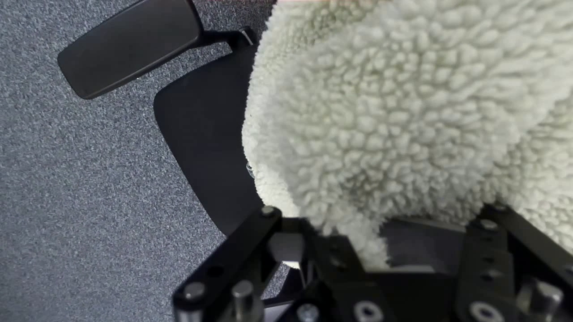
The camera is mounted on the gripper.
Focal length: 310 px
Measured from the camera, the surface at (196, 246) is 5.0 feet away.
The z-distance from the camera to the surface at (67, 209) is 5.3 feet.
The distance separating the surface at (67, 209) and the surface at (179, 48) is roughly 5.3 feet.
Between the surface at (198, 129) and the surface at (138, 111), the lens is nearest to the surface at (198, 129).
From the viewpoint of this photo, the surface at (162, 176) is 4.6 feet away.
